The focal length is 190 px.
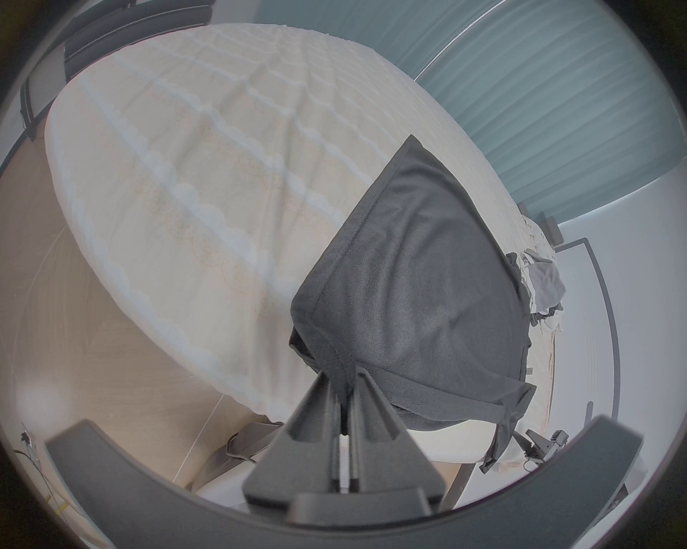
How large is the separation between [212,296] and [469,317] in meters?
0.274

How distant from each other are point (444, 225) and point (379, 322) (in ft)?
0.593

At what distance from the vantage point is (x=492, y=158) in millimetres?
1062

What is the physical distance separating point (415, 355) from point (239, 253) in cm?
16.4

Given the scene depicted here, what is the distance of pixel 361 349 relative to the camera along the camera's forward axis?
0.132 meters

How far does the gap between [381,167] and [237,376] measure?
26.5cm

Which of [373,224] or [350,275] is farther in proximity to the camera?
[373,224]

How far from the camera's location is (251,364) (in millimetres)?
105

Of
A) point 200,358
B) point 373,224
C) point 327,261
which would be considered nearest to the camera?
point 200,358

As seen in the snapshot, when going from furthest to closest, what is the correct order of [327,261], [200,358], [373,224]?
[373,224]
[327,261]
[200,358]

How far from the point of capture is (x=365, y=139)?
22.4cm

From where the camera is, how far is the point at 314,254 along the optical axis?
0.142 meters

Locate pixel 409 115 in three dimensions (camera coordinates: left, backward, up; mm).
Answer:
(-168, -360, 398)

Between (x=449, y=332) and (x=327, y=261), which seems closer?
(x=327, y=261)

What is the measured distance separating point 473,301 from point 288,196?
0.264 meters

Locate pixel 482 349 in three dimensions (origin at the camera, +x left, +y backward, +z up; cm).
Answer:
(-19.6, -21.3, -10.4)

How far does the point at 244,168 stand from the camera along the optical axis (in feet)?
0.434

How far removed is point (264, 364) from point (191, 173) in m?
0.153

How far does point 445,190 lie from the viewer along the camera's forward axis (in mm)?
271

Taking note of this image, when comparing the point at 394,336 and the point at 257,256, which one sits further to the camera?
the point at 394,336

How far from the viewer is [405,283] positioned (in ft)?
0.555

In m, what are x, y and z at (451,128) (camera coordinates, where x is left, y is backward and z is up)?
(-0.476, -0.605, 0.643)

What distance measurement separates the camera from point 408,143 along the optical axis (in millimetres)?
264
